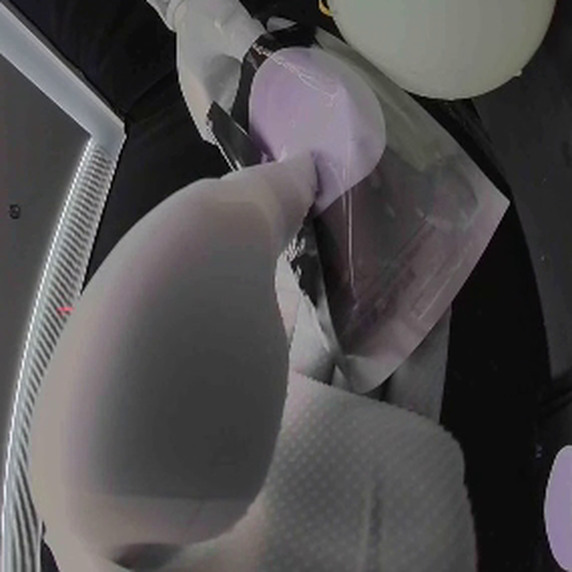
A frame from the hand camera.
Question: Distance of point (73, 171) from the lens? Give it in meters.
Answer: about 1.079 meters

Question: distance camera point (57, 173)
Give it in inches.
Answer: about 39.2 inches

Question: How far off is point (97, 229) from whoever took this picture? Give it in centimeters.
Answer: about 123.1 centimeters

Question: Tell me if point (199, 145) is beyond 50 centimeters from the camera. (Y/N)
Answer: Y

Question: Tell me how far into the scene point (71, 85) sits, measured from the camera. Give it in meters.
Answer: about 0.992 meters

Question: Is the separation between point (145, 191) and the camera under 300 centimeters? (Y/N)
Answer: Y

